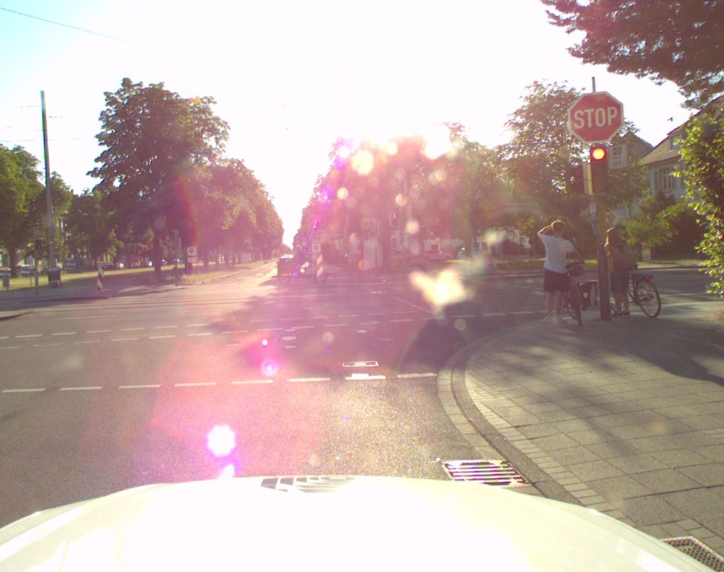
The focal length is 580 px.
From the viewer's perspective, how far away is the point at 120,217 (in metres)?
36.6

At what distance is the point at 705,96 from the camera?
1068 centimetres

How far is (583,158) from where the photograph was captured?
3730cm

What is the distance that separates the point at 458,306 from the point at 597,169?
2534 cm

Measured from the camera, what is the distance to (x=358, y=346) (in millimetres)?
9417

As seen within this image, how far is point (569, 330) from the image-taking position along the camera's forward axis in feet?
32.7

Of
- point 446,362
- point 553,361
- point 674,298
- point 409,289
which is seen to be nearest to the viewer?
point 553,361

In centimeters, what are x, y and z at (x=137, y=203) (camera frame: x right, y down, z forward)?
(-1468, -525, 3569)

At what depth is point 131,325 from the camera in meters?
12.8

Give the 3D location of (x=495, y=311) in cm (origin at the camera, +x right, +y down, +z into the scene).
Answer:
(288, 55, 1331)

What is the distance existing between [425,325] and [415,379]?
4.48m

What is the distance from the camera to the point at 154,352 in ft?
30.6

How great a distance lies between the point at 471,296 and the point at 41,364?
458 inches

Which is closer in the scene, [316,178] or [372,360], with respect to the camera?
[372,360]

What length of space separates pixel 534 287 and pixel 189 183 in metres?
25.3

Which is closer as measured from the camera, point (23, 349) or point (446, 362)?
point (446, 362)

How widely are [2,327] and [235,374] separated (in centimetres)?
916

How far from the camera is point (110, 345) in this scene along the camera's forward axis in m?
10.0

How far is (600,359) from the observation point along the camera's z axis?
24.4 feet

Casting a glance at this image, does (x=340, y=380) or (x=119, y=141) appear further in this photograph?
(x=119, y=141)

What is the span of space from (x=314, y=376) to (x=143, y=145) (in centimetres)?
3270

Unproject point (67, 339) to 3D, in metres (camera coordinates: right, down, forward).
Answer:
(-5.91, 1.04, 10.95)

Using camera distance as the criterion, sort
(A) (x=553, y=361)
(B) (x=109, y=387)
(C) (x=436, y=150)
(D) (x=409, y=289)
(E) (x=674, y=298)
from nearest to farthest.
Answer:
1. (B) (x=109, y=387)
2. (A) (x=553, y=361)
3. (E) (x=674, y=298)
4. (D) (x=409, y=289)
5. (C) (x=436, y=150)
